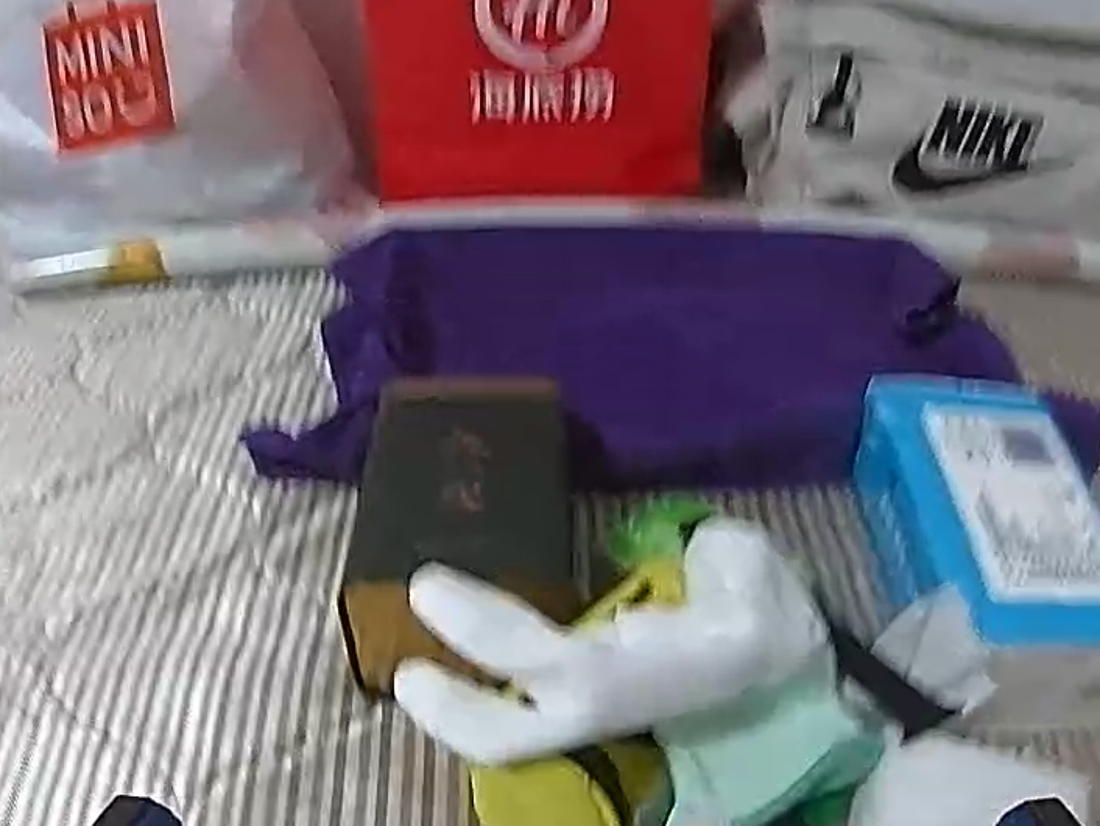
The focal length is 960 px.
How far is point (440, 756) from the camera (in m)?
0.331
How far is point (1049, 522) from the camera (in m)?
0.347
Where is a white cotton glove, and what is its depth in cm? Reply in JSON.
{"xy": [619, 677], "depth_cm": 26.9}
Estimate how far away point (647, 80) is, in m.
0.589
